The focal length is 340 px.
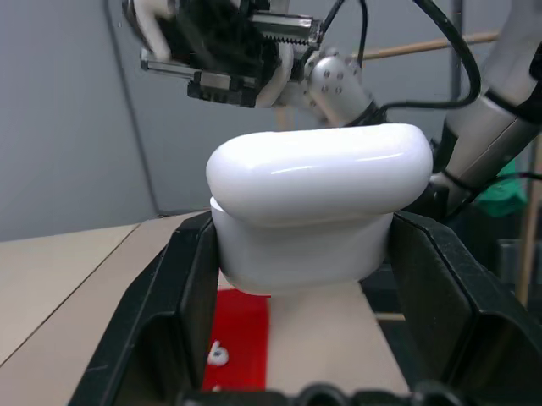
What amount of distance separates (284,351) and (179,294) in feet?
0.885

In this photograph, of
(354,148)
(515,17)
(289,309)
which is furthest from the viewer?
(289,309)

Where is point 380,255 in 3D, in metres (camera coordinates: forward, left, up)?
(0.093, -0.030, -0.014)

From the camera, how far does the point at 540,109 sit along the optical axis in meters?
0.258

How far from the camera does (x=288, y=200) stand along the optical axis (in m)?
0.071

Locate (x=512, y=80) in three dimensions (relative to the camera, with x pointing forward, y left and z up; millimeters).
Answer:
(258, -190, 98)

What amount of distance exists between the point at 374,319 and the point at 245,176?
0.999ft

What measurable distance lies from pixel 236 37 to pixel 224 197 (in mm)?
133

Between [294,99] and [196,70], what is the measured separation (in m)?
0.124

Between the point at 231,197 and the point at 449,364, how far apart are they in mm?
55

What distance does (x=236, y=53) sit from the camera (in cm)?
18.2

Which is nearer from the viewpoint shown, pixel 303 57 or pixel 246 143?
pixel 246 143

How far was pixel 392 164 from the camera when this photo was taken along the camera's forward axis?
0.072 m

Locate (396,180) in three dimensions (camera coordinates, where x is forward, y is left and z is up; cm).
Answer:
(7.2, -2.7, 0.5)

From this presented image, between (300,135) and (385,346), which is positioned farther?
(385,346)

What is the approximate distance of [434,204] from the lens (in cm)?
32.4

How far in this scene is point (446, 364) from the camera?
6.5 centimetres

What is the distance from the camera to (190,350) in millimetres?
65

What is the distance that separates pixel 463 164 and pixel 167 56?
0.894 feet

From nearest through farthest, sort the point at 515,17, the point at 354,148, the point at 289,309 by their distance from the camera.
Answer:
the point at 354,148, the point at 515,17, the point at 289,309

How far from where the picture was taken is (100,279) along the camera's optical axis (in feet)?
1.673

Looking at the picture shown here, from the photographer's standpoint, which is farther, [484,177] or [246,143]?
[484,177]

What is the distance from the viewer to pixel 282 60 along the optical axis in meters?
0.246
